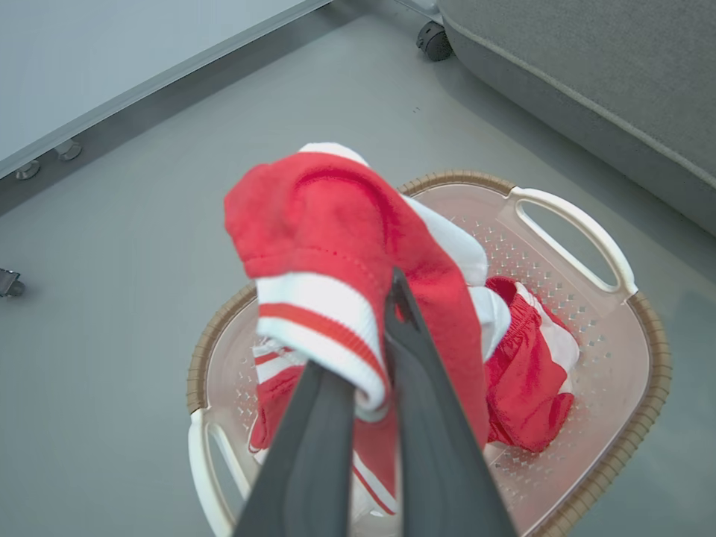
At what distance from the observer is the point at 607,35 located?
1.068 feet

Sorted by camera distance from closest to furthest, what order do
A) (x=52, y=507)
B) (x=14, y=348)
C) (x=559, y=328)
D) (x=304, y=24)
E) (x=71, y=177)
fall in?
(x=559, y=328)
(x=52, y=507)
(x=14, y=348)
(x=71, y=177)
(x=304, y=24)

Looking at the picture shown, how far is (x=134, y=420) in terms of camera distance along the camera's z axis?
408mm

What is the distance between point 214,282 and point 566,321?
15.81 inches

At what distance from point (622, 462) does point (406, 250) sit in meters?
0.214

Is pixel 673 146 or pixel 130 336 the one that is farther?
pixel 130 336

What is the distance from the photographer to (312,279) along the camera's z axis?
0.261 ft

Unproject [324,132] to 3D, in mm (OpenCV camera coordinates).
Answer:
(-52, -216, 571)

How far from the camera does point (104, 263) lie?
1.655ft

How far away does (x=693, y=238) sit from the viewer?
0.418 meters

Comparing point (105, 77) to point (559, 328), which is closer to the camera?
point (559, 328)

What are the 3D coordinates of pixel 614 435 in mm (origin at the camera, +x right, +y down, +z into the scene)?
(165, 108, 229)

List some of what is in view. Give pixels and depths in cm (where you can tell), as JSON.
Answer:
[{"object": "clothing", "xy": [327, 245]}, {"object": "floor", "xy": [73, 335], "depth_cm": 46.1}, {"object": "basket", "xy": [654, 365], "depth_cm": 23.7}]

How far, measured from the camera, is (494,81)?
0.494 meters

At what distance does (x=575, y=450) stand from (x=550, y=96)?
0.385m

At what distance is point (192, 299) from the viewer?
0.465 meters

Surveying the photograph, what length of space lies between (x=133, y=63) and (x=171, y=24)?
75 mm

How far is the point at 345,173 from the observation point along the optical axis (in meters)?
0.095
